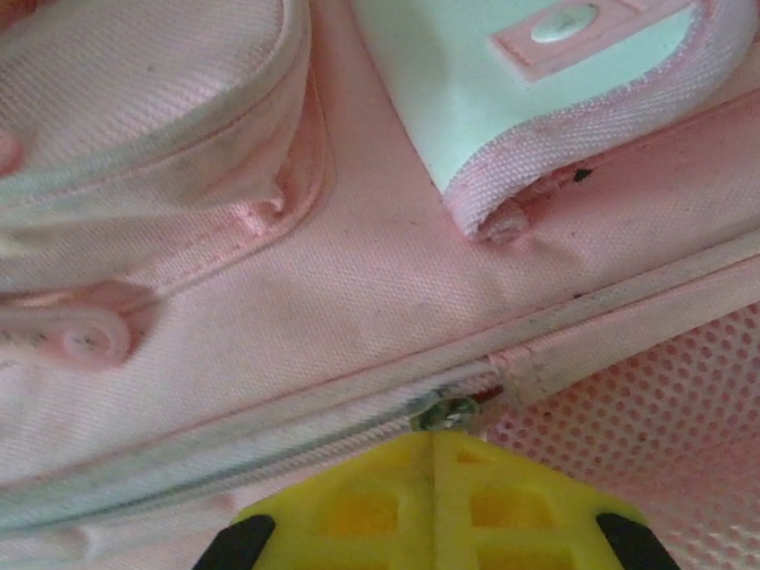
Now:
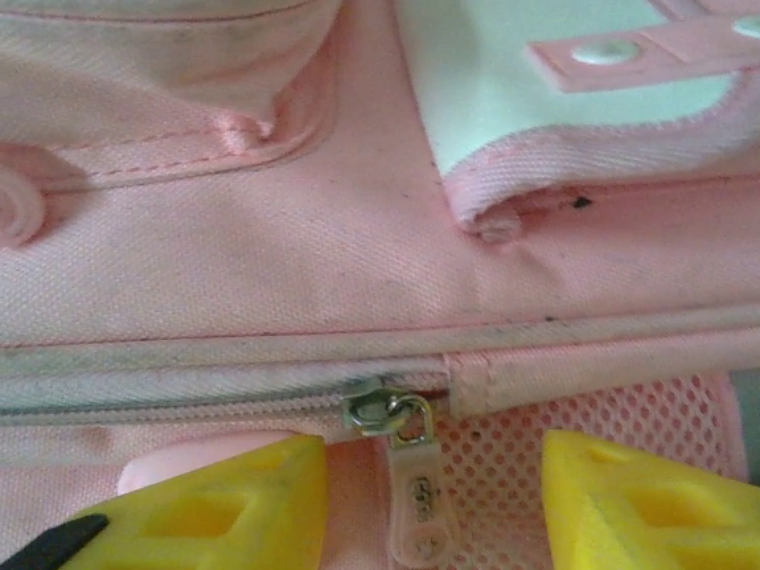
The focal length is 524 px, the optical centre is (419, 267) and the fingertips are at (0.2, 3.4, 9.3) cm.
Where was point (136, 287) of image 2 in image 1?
[214, 372]
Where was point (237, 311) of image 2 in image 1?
[299, 368]
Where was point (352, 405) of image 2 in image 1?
[419, 422]
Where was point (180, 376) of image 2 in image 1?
[270, 435]
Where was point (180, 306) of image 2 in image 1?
[252, 377]
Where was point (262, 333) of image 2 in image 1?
[325, 381]
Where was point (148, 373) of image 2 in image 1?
[244, 440]
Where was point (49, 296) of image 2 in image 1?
[151, 399]
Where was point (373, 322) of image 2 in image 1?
[417, 344]
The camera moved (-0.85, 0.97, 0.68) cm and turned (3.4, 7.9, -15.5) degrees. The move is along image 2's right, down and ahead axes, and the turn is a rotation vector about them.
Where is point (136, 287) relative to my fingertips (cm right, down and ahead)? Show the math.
In image 1: (214, 372)
Lens distortion: small
Corrected for the turn = (214, 372) rotated by (-3.4, -7.9, 15.5) degrees = (96, 339)
Parallax in y = 339 - 287 = 52 px
Pixels from centre = 339 - 267 = 72 px
Depth = (focal length * move down - pixels from centre * move ahead) / parallax = (524 * 0.97 - 72 * 0.68) / 52 = (508.28 - 48.96) / 52 = 459.32 / 52 = 8.8 cm
Right of the camera = (x - centre x) * depth / focal length = (136 - 419) * 8.8 / 524 = -4.8 cm
Down from the camera = (y - centre y) * depth / focal length = (287 - 267) * 8.8 / 524 = 0.3 cm
Offset = (right, down, depth) - fingertips = (-4.8, 0.3, 8.8) - (0.2, 3.4, 9.3) = (-5.0, -3.1, -0.5) cm
Would closing now pinch that exact spot? no
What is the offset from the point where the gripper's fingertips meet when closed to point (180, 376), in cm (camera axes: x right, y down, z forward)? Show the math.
In image 1: (270, 435)
Lens distortion: small
Corrected for the turn = (270, 435) rotated by (-3.4, -7.9, 15.5) degrees = (137, 420)
Parallax in y = 420 - 376 = 44 px
Pixels from centre = 420 - 267 = 153 px
Depth = (focal length * move down - pixels from centre * move ahead) / parallax = (524 * 0.97 - 153 * 0.68) / 44 = (508.28 - 104.04) / 44 = 404.24 / 44 = 9.2 cm
Right of the camera = (x - centre x) * depth / focal length = (180 - 419) * 9.2 / 524 = -4.2 cm
Down from the camera = (y - centre y) * depth / focal length = (376 - 267) * 9.2 / 524 = 1.9 cm
Offset = (right, down, depth) - fingertips = (-4.2, 1.9, 9.2) - (0.2, 3.4, 9.3) = (-4.4, -1.5, -0.1) cm
Would closing now pinch that exact spot? maybe
